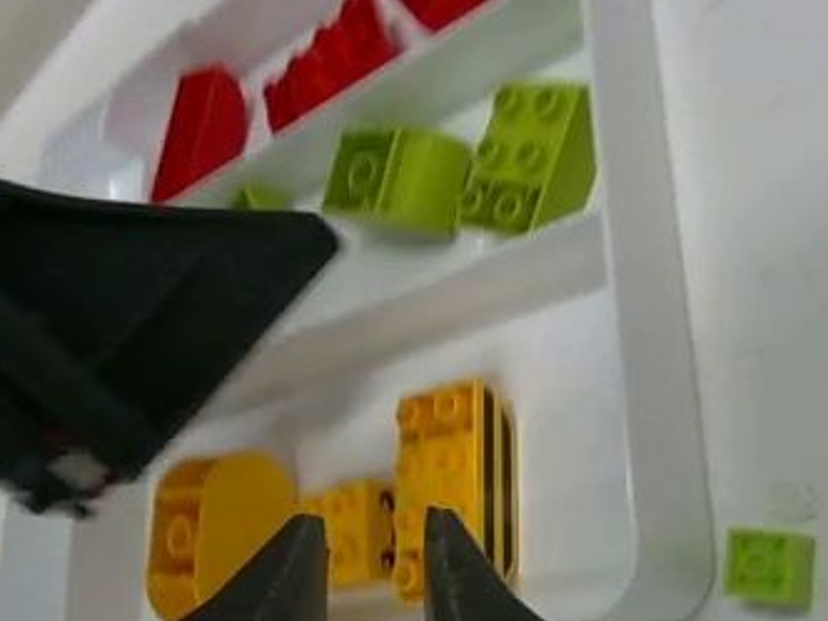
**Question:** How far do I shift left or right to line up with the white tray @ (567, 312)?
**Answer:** Right by 52 mm.

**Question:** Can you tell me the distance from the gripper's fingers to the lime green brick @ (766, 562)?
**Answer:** About 115 mm.

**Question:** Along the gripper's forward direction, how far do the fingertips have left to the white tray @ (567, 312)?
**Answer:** About 125 mm.

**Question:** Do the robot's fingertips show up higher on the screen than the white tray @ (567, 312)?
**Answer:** No.

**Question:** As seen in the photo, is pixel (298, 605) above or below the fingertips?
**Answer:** Below.

